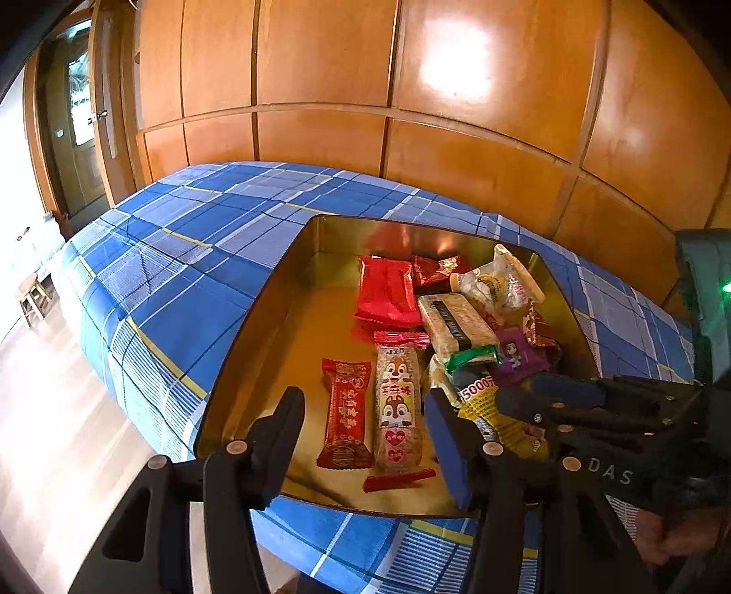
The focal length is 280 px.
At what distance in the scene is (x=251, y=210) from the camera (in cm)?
41.5

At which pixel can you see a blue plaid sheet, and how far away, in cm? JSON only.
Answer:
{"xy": [183, 256], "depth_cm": 32.1}

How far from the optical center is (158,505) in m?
0.045

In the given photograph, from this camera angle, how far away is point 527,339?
21.2 centimetres

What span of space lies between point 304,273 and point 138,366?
0.203 meters

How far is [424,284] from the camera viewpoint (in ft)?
0.912

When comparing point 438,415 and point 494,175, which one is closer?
point 438,415

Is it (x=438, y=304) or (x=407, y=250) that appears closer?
(x=438, y=304)

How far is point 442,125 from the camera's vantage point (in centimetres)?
43.7

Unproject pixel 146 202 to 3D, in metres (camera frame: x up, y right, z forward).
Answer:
(0.273, -0.510, 0.471)

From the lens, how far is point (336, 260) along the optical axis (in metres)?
0.325

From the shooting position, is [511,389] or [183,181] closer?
[511,389]

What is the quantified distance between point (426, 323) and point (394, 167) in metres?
0.450

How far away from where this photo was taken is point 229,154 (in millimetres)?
674

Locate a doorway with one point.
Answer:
(78, 114)

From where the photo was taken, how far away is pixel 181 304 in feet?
0.847

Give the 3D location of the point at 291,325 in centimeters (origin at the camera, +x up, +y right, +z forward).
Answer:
(-0.6, -6.6, 25.3)

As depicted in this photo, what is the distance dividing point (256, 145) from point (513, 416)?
0.816m

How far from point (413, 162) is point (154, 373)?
56.7cm
